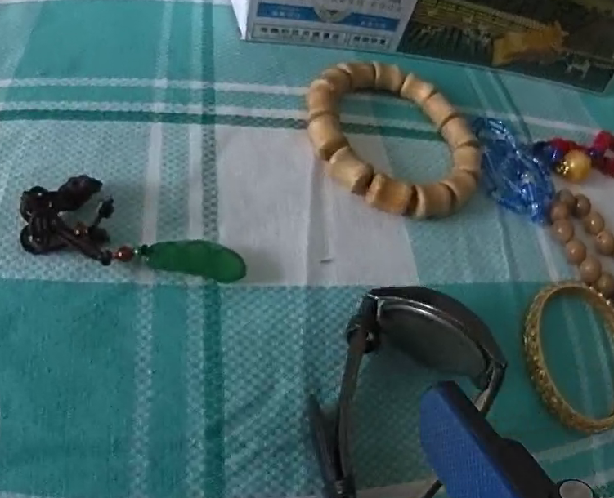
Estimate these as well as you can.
Tell me the distance between the camera and pixel (602, 252).

roughly 227 millimetres

In the actual world, pixel (198, 237) is how far from the black wristwatch @ (407, 403)?

roughly 92 millimetres

Given 100 millimetres, is pixel (20, 115) nearer the camera than that? True or false?

false

From this vantage point, how far off is the black wristwatch @ (407, 403)?

roughly 162 millimetres

Is pixel (199, 412) at less than 81 millimetres from the camera? True or false?

false

Which lies at a shorter distance from the camera: pixel (198, 237) or pixel (373, 477)?

pixel (373, 477)

Please report the distance between the lens and pixel (407, 365).

roughly 169 millimetres

distance camera pixel (579, 108)

roughly 298 millimetres

